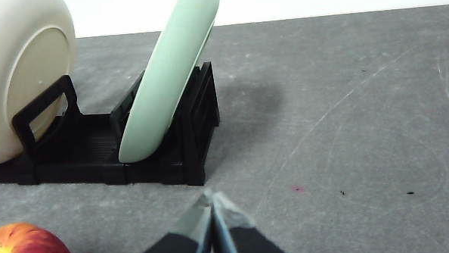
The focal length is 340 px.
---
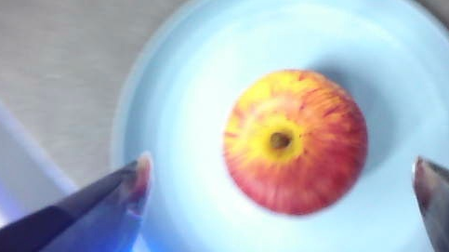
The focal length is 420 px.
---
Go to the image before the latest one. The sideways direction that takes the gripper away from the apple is right.
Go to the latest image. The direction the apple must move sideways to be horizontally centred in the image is left.
